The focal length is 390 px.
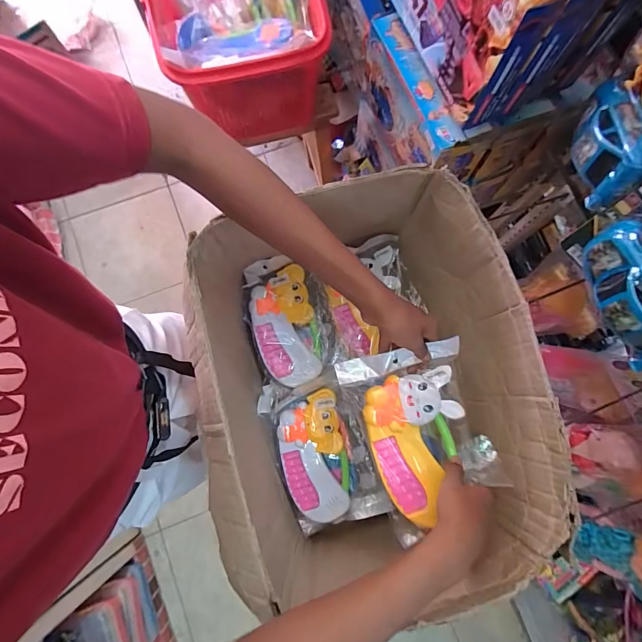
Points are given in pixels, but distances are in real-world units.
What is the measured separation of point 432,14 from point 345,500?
72.8cm

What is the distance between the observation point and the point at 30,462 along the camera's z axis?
22.9 cm

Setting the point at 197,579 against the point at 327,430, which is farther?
the point at 197,579

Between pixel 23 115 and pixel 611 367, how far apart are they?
834mm

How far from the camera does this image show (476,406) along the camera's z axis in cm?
58.7

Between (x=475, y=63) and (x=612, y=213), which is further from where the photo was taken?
(x=475, y=63)

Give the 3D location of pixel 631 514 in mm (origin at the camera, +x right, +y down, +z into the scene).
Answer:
(632, 393, 788)

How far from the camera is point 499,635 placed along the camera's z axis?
1210 mm

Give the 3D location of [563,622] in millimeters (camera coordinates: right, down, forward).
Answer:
(710, 882, 1132)

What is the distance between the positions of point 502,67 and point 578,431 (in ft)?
2.223

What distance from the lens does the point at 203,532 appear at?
4.103 ft

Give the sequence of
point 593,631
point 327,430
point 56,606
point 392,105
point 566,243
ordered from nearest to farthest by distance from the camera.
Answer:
point 566,243 → point 327,430 → point 392,105 → point 56,606 → point 593,631

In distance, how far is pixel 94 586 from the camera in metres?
0.985

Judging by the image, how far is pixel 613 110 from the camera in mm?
415

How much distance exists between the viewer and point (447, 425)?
1.609 feet

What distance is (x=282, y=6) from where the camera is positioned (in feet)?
2.393

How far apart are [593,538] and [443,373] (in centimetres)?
59.6

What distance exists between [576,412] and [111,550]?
123.0 cm

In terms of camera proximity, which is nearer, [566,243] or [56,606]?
[566,243]

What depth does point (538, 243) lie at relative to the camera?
1.207 meters

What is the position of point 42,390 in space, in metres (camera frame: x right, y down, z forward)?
(-0.175, 0.044, 0.243)

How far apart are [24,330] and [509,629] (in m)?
1.568

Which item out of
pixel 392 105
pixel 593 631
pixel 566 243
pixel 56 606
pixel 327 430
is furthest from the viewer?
pixel 593 631
